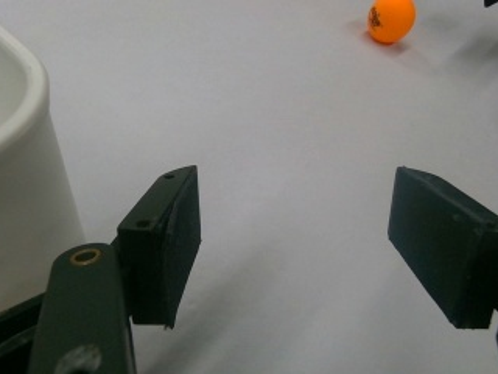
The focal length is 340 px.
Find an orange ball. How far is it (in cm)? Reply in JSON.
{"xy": [391, 19], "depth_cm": 28.3}
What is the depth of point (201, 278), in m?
0.14
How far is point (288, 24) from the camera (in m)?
0.30
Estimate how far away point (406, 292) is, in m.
0.16
